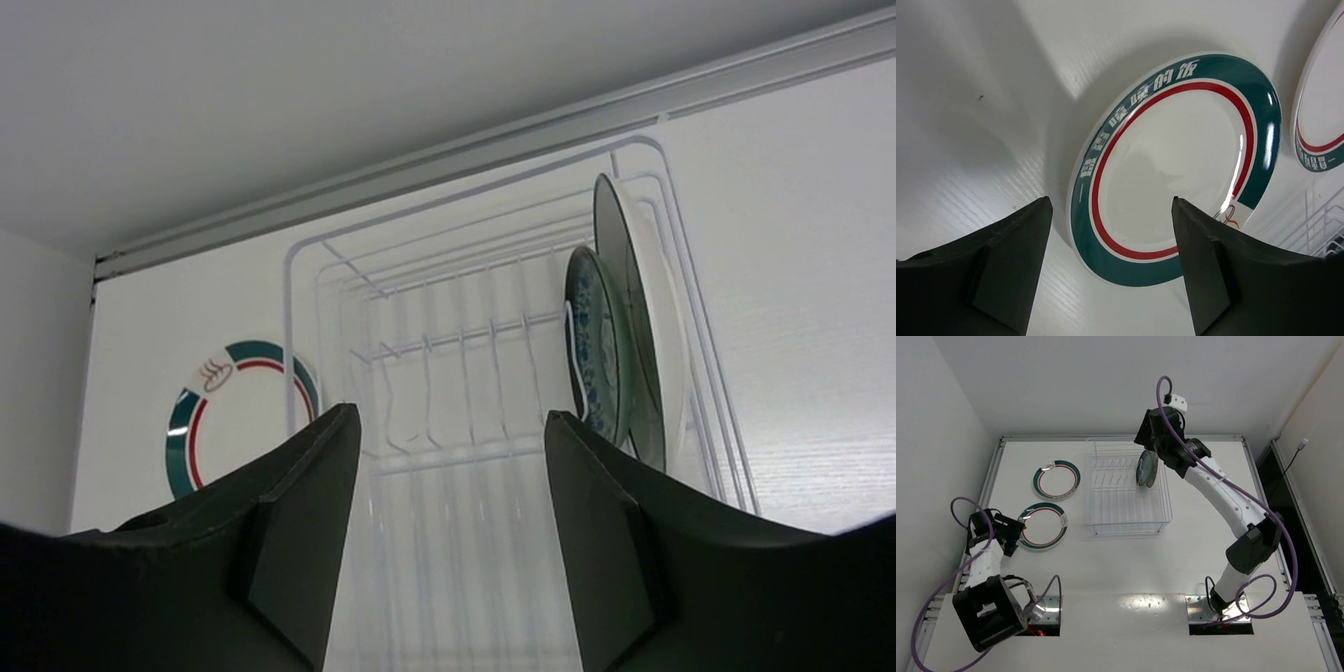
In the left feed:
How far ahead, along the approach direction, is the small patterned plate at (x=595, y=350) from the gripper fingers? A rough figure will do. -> 6 inches
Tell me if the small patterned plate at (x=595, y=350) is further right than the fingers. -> Yes
